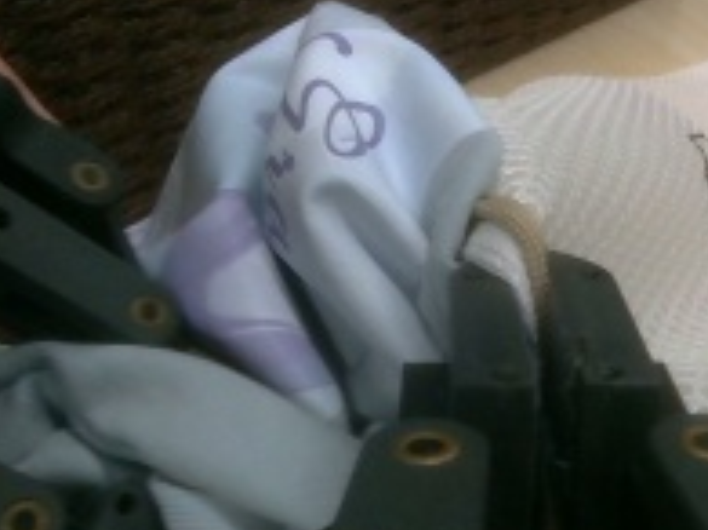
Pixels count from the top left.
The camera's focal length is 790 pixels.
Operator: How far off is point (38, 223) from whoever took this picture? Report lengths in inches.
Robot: 5 in
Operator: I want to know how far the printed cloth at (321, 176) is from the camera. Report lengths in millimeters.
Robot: 107 mm
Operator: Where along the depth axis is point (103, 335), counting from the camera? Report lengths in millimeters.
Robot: 106 mm
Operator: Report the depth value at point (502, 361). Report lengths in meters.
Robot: 0.08 m
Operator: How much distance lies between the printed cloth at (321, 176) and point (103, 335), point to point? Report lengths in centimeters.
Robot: 3 cm
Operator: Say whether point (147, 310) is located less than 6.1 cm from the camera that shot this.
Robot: nope
